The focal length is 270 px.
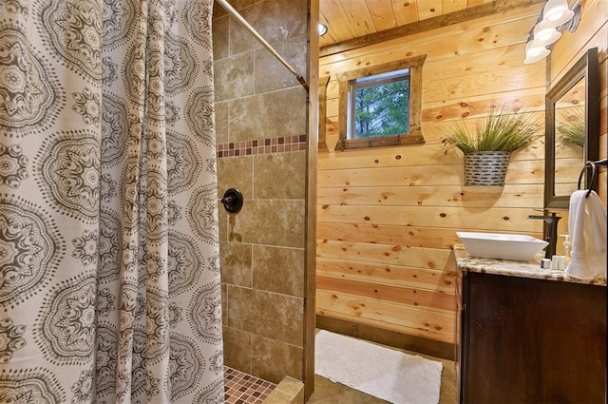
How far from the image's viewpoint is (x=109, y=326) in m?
0.69

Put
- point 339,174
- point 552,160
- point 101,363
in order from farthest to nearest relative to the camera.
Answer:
point 339,174 > point 552,160 > point 101,363

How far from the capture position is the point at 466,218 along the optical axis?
6.51ft

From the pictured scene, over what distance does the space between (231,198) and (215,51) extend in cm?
98

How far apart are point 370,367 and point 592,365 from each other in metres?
1.28

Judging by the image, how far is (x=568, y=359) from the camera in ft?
3.45

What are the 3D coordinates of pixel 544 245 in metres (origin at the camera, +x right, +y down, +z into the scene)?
(1.15, 0.21, 1.27)

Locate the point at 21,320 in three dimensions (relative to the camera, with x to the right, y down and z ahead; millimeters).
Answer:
(-539, 226, 510)

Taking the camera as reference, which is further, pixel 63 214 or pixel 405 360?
pixel 405 360

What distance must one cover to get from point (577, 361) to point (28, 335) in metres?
1.70

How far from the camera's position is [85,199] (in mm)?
605

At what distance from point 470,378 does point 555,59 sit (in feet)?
6.37

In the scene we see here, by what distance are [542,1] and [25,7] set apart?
2695mm

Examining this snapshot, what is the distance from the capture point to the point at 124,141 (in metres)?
0.71

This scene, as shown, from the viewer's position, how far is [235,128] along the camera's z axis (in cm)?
170

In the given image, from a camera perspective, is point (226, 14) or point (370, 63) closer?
point (226, 14)

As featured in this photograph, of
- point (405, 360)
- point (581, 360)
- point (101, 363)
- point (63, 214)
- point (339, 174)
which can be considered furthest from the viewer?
point (339, 174)

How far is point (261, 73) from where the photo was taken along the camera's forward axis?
1594 mm

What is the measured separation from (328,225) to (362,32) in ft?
5.59

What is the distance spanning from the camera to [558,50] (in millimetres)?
1633

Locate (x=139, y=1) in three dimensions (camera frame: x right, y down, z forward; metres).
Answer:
(-0.44, -0.53, 0.71)

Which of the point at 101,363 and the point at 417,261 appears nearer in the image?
the point at 101,363

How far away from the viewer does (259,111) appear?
1.61 meters
